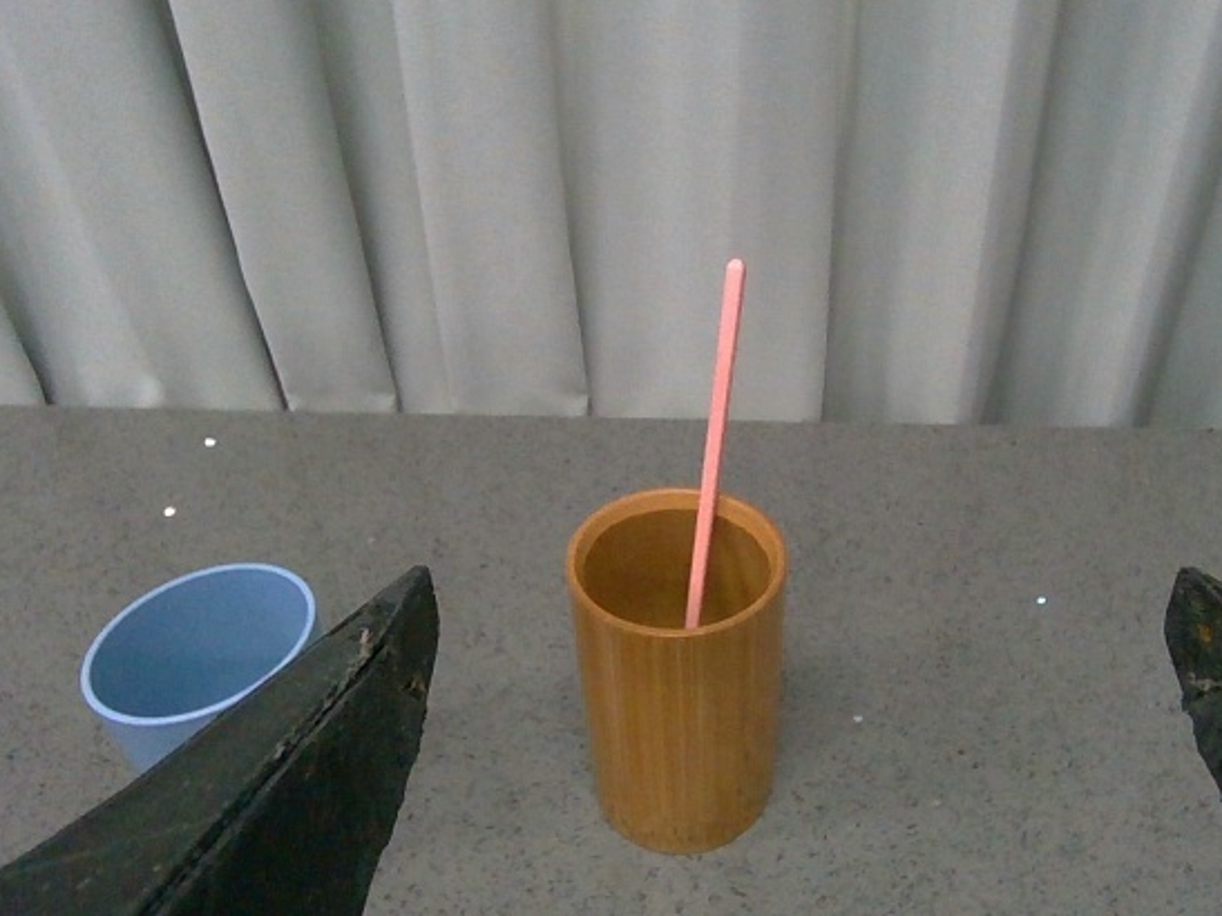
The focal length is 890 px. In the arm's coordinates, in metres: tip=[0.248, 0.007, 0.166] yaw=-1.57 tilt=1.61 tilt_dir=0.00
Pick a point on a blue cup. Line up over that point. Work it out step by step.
Blue cup: at (215, 631)
Spot straight below the gripper: below the image
Offset right in the image ≈ -0.217 m
Offset up in the image ≈ 0.195 m
Image right, in the arm's axes = (cos(yaw), sin(yaw)) = (cos(-1.57), sin(-1.57)) = (0.001, -1.000)
Image up, in the arm's axes = (-sin(yaw), cos(yaw)) = (1.000, 0.001)
Move = offset right · image right + offset up · image up = -0.217 · (0.001, -1.000) + 0.195 · (1.000, 0.001) = (0.195, 0.217) m
Goal = tip + move = (0.248, 0.007) + (0.195, 0.217) = (0.443, 0.224) m
Length of the move = √(0.195² + 0.217²) = 0.292 m
Lined up before the move (within 0.02 m)? 0.292 ≥ 0.02, so no
